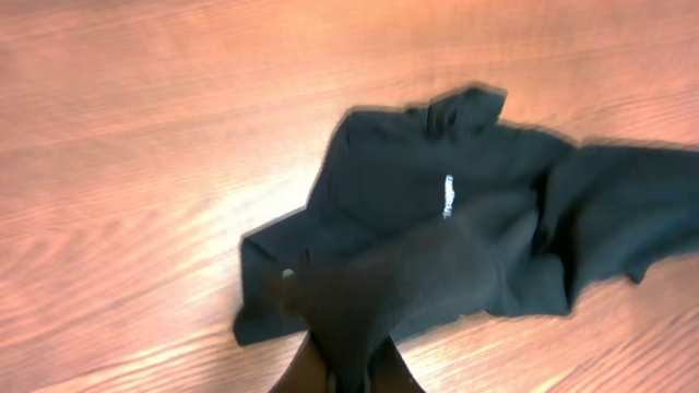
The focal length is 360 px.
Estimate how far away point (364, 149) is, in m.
0.399
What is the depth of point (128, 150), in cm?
34.8
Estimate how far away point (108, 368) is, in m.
0.294
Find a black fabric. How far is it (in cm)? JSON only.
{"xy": [571, 213], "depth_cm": 40.7}
